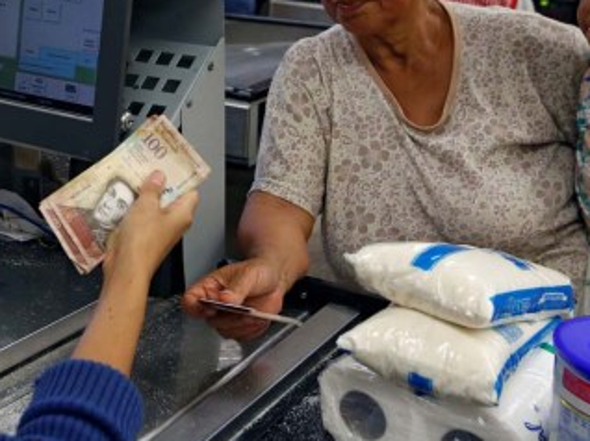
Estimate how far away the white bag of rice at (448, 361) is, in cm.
91.6
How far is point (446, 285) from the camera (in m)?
0.992
